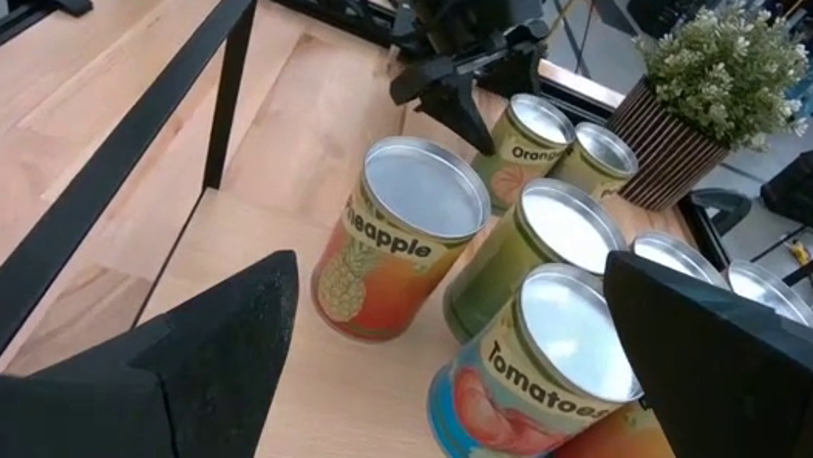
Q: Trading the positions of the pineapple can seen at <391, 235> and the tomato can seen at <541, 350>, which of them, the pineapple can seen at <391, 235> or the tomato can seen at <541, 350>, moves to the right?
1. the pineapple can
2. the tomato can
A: 1. the pineapple can
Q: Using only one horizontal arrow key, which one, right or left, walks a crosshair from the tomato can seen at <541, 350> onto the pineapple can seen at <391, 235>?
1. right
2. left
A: 2. left
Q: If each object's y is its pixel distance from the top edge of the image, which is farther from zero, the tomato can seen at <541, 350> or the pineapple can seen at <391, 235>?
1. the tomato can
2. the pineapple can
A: 1. the tomato can
